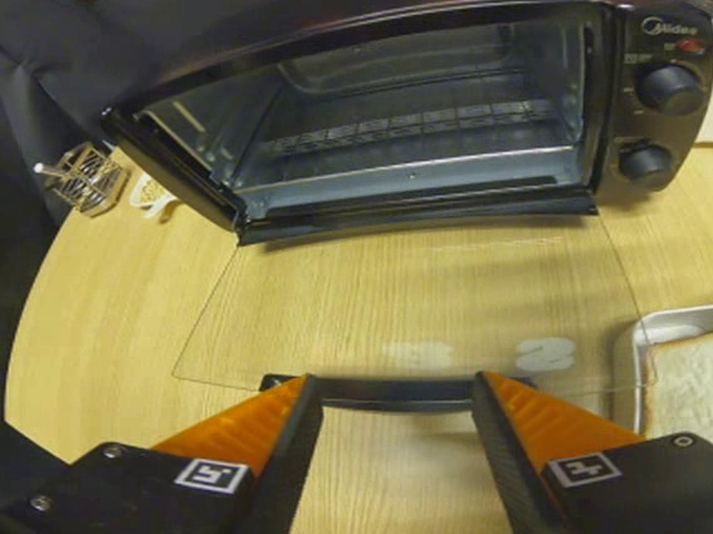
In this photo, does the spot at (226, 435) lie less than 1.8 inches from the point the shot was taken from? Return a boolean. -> false
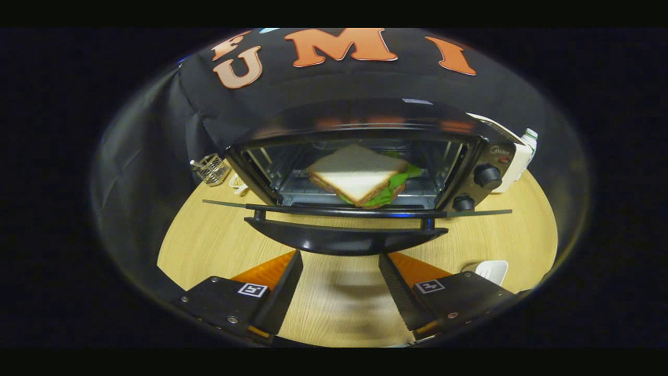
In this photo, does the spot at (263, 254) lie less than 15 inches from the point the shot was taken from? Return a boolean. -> true
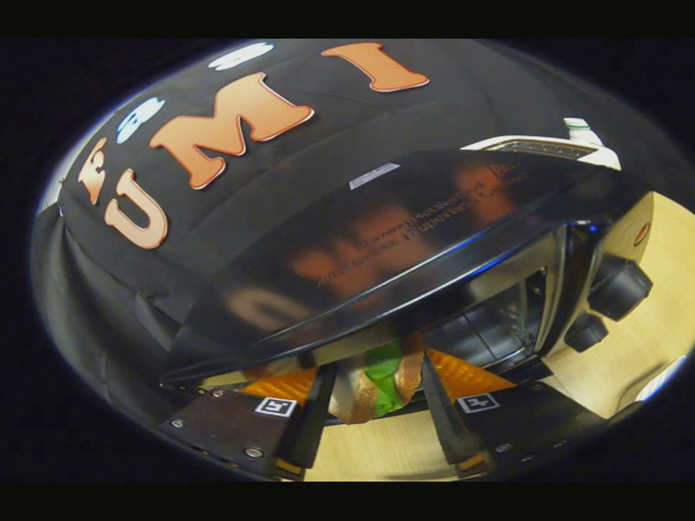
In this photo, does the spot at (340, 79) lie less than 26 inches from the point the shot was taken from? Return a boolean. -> true
